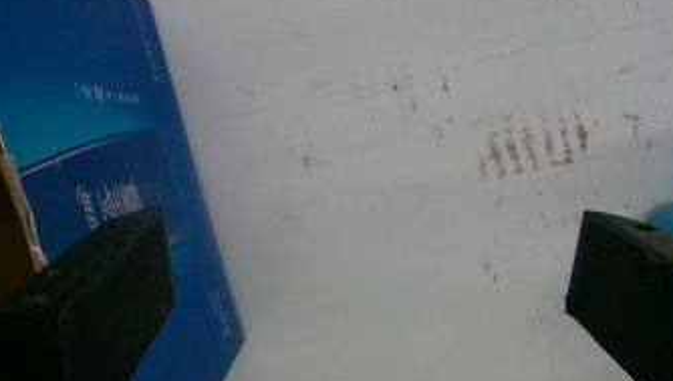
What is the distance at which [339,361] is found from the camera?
0.319m

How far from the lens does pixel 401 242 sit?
0.994 feet

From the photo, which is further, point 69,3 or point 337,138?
point 337,138

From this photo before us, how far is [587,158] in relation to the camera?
0.289 meters

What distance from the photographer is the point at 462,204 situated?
11.70 inches

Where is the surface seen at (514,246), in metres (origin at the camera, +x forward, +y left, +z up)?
(0.301, -0.121, -0.039)

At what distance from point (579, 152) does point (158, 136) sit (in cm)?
26.4

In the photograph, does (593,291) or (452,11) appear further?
(452,11)

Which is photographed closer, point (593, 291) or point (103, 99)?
point (593, 291)

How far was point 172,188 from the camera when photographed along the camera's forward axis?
252 millimetres

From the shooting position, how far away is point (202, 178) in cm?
29.9

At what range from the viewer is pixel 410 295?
30.9 centimetres

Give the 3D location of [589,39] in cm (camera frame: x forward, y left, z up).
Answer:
(27.7, -15.8, 9.5)

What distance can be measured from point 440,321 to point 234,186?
173mm

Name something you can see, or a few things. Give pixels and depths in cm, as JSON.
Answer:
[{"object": "cardboard box", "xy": [113, 146], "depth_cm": 19.9}]

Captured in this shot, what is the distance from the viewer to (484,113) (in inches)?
11.30

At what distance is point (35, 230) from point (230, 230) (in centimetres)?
16.8

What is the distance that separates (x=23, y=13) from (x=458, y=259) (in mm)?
271
